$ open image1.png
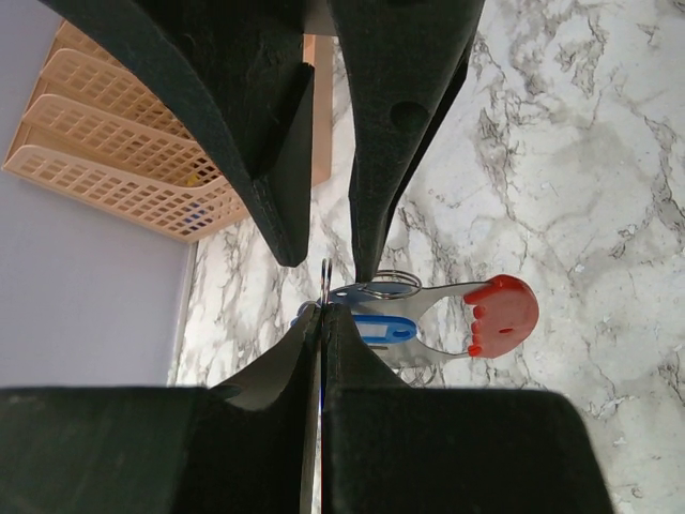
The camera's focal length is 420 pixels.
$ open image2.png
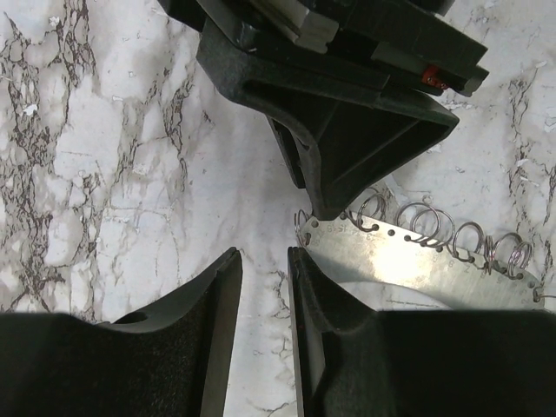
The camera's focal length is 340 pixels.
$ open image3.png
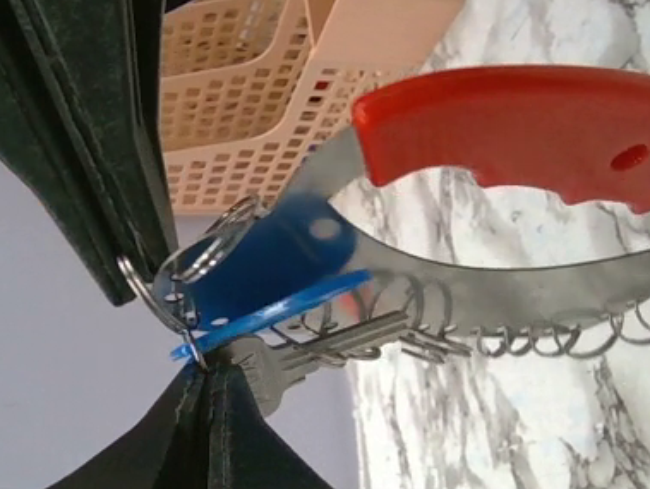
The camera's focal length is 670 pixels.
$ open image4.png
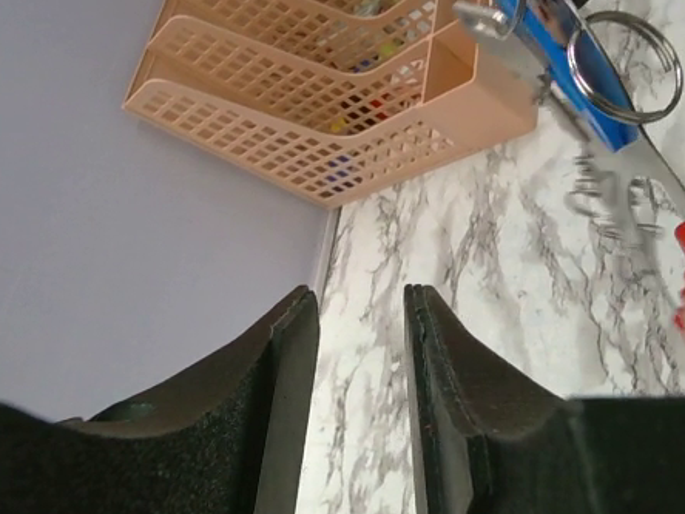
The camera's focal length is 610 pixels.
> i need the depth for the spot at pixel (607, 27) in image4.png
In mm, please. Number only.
507
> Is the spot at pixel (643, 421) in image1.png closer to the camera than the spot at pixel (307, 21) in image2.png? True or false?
false
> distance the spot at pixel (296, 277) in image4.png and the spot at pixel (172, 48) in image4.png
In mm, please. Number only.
295
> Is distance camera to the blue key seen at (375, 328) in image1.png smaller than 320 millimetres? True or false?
true
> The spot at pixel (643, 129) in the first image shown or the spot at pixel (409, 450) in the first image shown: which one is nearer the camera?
spot at pixel (409, 450) in the first image shown
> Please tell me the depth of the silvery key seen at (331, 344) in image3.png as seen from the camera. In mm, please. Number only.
150
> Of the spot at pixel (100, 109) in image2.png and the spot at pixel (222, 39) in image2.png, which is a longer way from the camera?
spot at pixel (100, 109) in image2.png
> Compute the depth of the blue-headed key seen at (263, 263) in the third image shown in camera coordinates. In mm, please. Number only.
136
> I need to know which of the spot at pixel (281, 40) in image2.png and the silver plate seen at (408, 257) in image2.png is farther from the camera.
silver plate seen at (408, 257) in image2.png
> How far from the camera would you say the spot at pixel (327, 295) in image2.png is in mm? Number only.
90
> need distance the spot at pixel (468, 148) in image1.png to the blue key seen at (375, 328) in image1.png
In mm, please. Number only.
327
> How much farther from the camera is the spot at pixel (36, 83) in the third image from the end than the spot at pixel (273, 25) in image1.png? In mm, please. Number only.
101
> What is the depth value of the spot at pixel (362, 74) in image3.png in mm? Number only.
534
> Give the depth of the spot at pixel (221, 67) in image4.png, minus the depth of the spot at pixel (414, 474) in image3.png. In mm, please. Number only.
133
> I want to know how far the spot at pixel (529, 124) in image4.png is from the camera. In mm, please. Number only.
534
